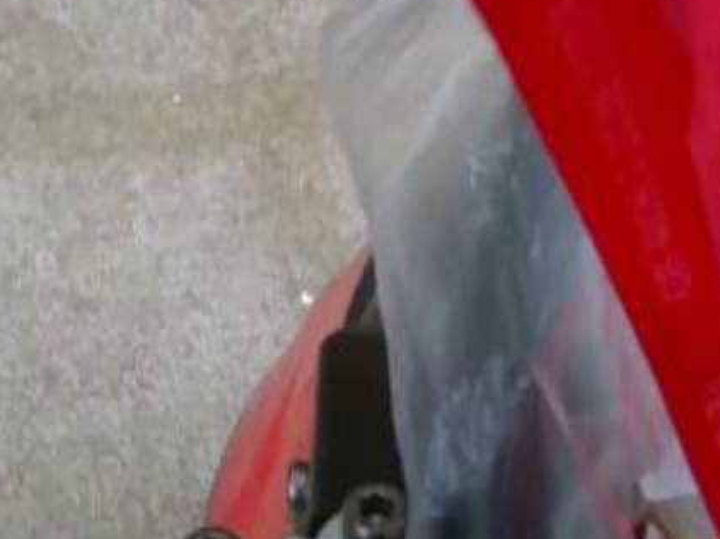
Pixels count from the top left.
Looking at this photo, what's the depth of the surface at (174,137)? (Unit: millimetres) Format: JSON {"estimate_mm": 520}
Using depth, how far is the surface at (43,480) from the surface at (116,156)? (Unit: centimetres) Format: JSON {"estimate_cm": 16.3}
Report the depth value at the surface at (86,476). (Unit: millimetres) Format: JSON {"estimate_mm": 400}
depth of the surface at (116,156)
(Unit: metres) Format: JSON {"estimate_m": 0.496}
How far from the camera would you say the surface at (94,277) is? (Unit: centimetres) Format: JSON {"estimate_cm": 45.3}
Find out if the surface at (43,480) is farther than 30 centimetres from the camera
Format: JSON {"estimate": true}
